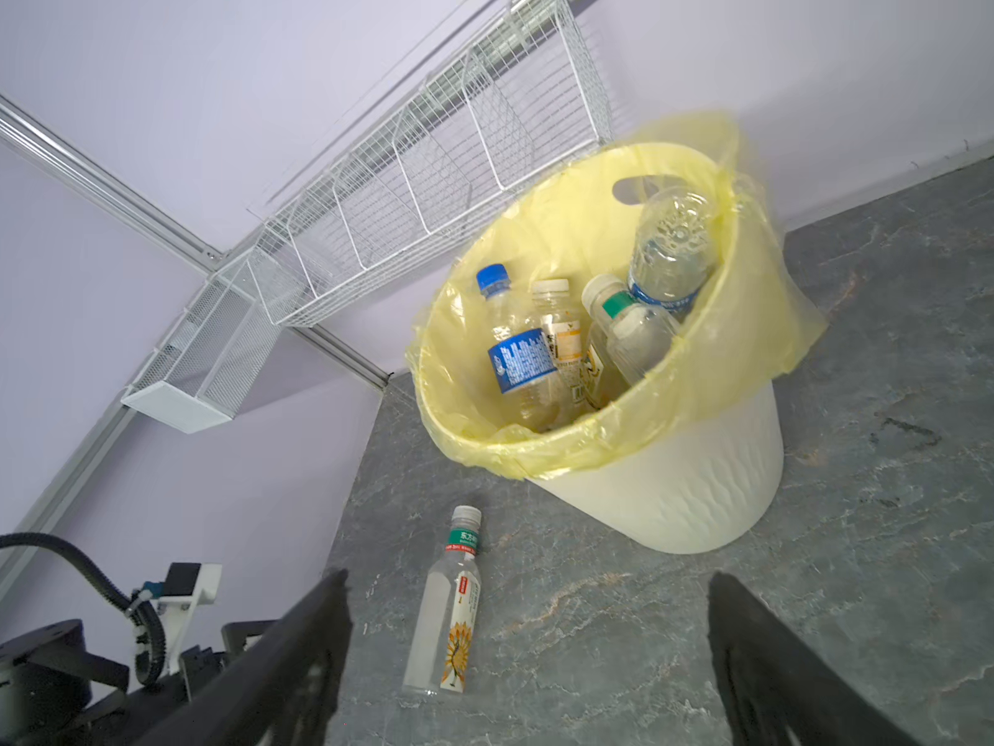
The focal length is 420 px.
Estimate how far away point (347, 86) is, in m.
0.531
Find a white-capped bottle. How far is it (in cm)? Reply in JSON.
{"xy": [440, 654], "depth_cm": 51.4}
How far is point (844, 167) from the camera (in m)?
0.542
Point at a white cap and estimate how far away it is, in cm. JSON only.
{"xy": [547, 286], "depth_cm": 43.5}
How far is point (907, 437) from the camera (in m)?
0.386
